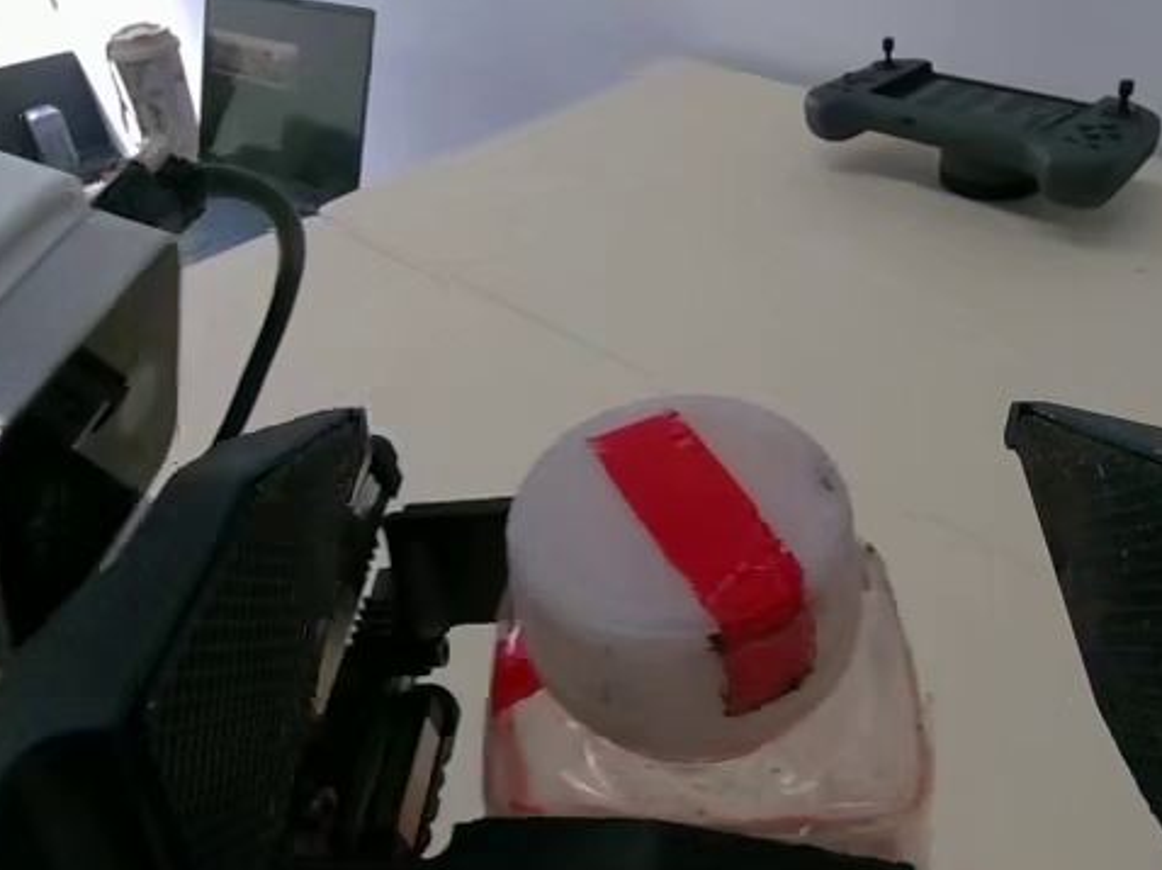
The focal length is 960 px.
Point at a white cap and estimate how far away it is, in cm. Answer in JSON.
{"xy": [679, 565], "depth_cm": 8.7}
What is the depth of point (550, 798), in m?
0.10
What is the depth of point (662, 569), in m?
0.09
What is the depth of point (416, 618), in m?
0.15
